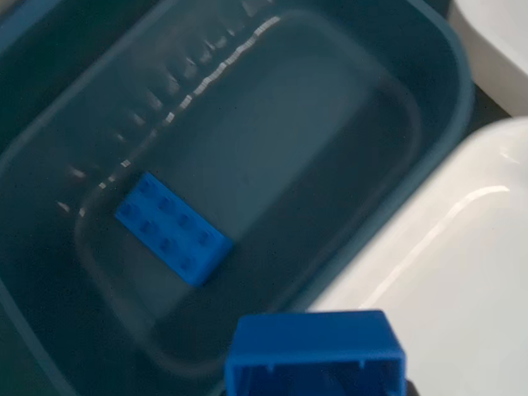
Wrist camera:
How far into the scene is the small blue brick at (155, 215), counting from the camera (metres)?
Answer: approximately 0.248m
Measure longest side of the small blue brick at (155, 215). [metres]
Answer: approximately 0.067m
